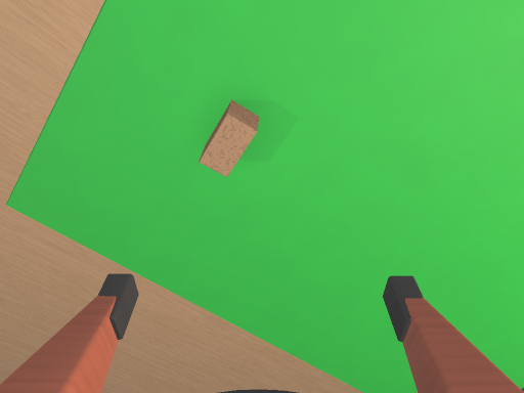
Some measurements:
(1) Q: how far are the fingertips from the box at 229,138?
(A) 0.398m
(B) 0.170m
(C) 0.261m
(D) 0.111m
Solution: C
(2) can u tell if point 98,194 is left or right of gripper
(A) right
(B) left
Solution: B
(3) In this wrist-cam shot, is point 364,90 on the left or the right side of the fingers?
(A) right
(B) left
Solution: A
(4) Distance, please: fingertips to point 455,127.
(A) 0.087m
(B) 0.042m
(C) 0.371m
(D) 0.179m
Solution: C
